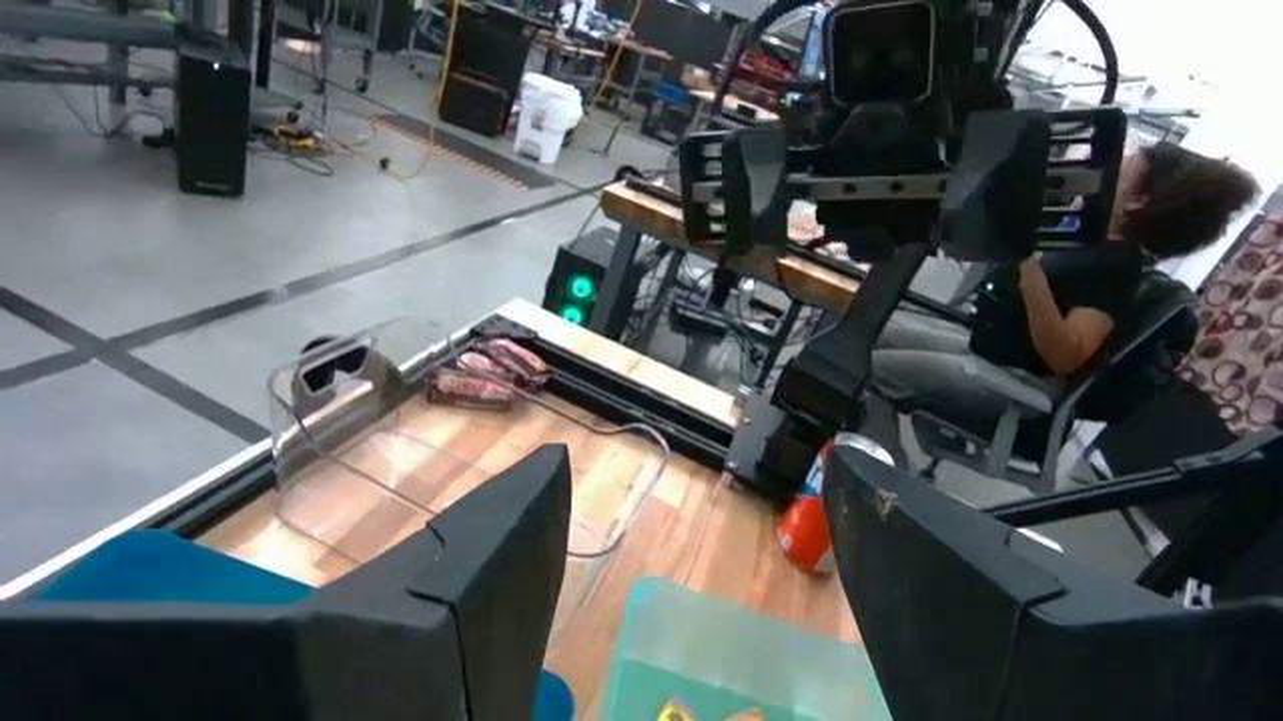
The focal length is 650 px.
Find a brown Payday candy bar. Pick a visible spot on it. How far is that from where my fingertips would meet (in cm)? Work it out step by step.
Where the fingertips would meet: at (705, 479), depth ≈ 11.0 cm
Brown Payday candy bar: at (456, 389), depth ≈ 63.8 cm
Ahead = object depth - fingertip depth = 63.8 - 11.0 = 52.8 cm
Right of the fingertips ≈ -19.6 cm
Down from the fingertips ≈ 0.4 cm
Distance = √(ahead² + right² + down²) = √(52.8² + (-19.6)² + 0.4²) = 56.3 cm
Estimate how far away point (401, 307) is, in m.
2.609
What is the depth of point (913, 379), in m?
1.970
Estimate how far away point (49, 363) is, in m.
1.702
